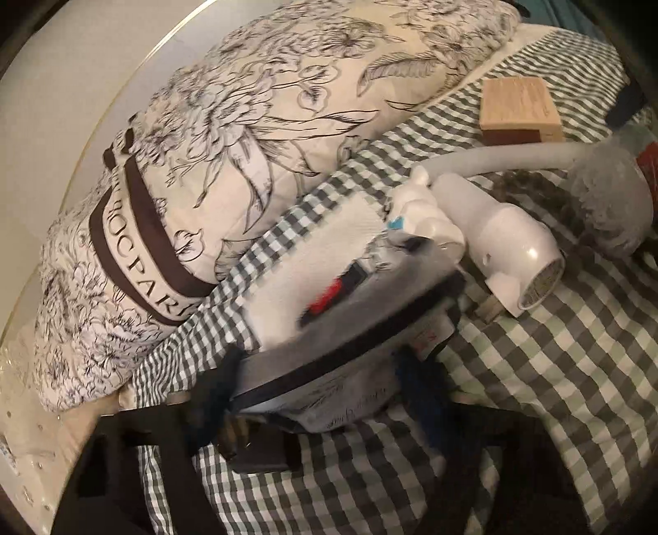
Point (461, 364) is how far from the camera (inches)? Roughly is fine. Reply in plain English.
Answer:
Seen from the camera, point (461, 364) lies at a depth of 4 inches.
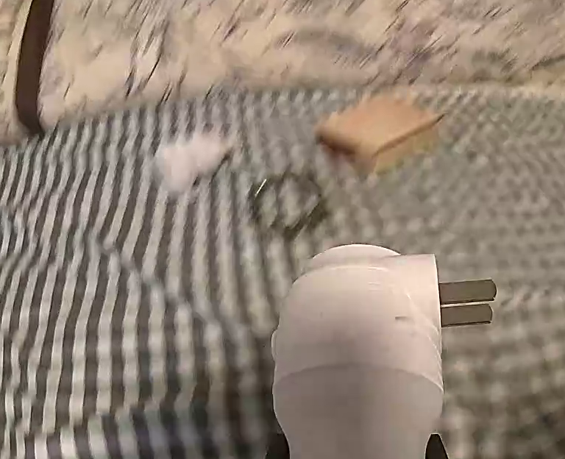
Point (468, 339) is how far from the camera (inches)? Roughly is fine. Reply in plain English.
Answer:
Seen from the camera, point (468, 339) lies at a depth of 10 inches.
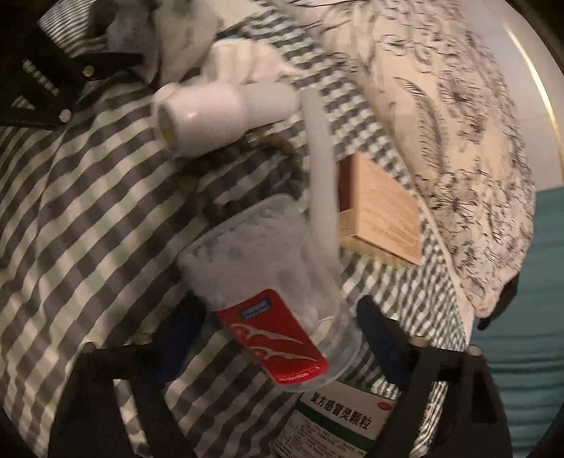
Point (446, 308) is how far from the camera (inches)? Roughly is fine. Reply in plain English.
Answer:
Seen from the camera, point (446, 308) lies at a depth of 10 inches.
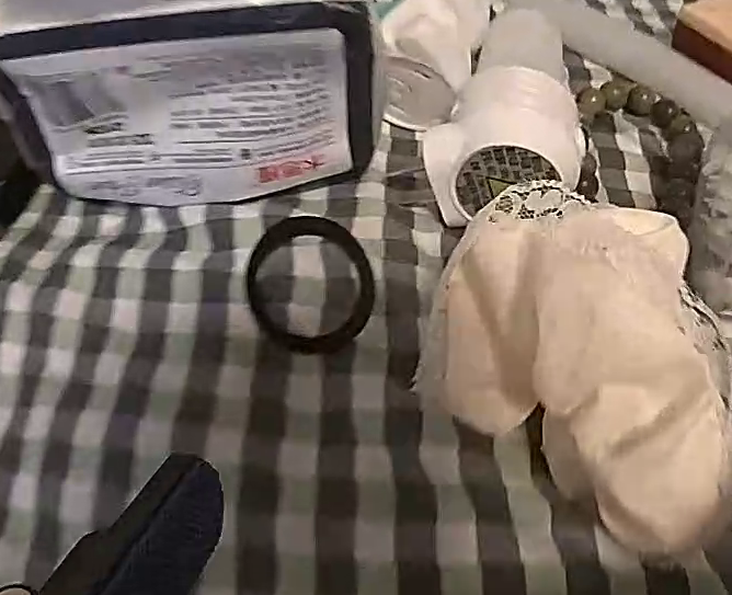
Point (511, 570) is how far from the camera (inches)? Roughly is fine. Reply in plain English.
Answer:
Seen from the camera, point (511, 570) lies at a depth of 5 inches.
